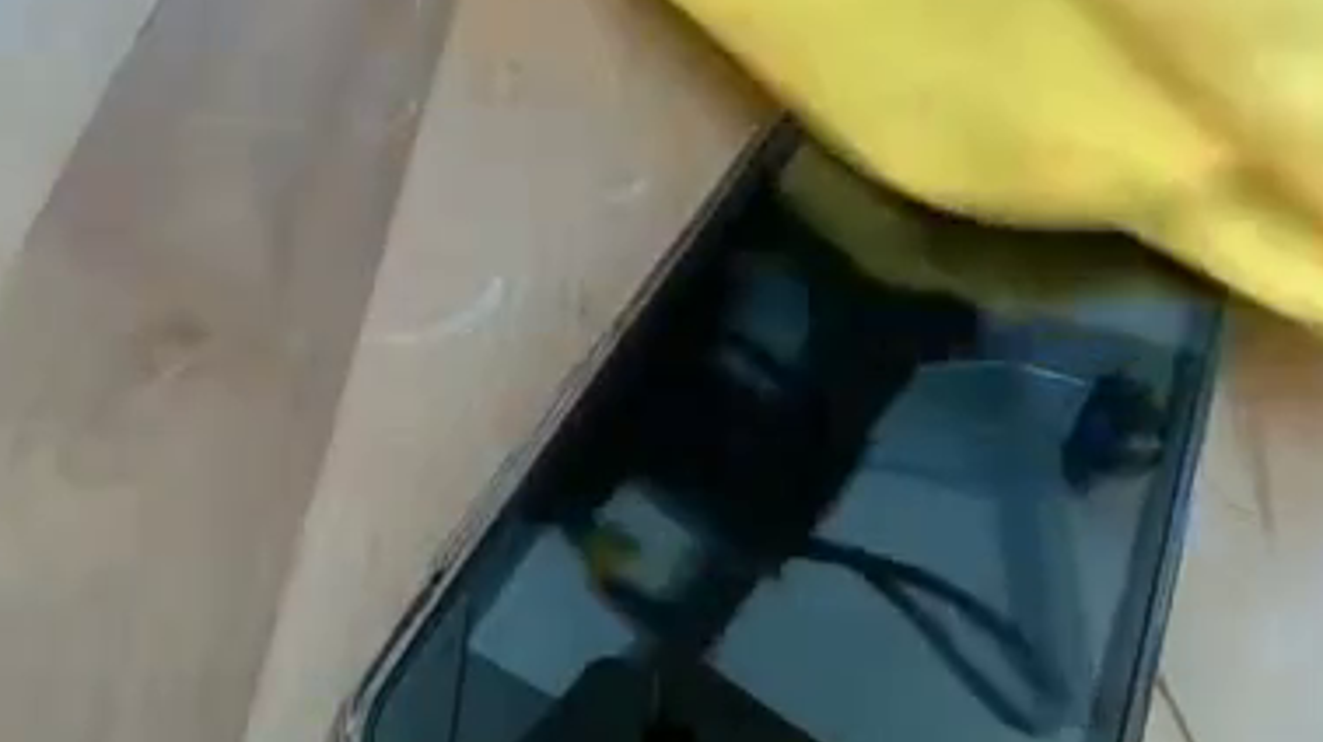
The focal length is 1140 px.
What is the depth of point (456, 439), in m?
0.127
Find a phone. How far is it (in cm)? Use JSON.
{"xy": [845, 495], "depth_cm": 12.8}
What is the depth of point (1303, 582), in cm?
14.3
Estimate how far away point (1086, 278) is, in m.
0.156
